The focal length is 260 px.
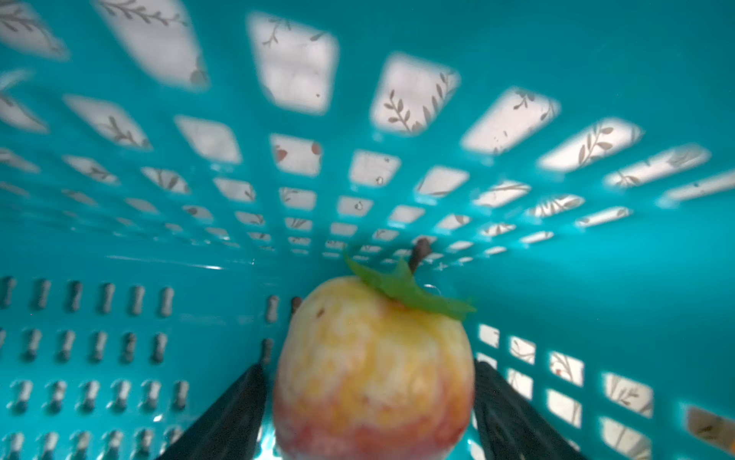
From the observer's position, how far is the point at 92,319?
0.096 m

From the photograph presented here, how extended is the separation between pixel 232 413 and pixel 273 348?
3.6 centimetres

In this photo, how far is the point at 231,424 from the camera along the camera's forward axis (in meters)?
0.071

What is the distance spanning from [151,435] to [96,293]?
5.4 centimetres

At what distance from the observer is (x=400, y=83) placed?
11.7 cm

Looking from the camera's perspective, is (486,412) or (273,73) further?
(273,73)

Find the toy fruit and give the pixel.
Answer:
(371, 350)

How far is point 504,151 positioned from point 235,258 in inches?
4.10

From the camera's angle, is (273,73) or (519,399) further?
(273,73)

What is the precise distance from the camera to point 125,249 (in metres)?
0.099

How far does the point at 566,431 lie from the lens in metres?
0.090

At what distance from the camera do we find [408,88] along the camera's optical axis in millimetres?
118

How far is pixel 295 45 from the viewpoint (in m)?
0.107

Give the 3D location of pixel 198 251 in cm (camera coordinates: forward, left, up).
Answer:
(10.5, 6.9, -0.8)

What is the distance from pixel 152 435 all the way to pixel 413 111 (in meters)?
0.162

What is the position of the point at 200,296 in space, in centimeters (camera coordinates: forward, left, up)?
(10.4, 6.8, -2.5)

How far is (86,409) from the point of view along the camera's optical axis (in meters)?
0.094

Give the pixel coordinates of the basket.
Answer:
(596,59)

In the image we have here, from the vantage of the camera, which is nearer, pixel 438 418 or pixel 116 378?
pixel 438 418
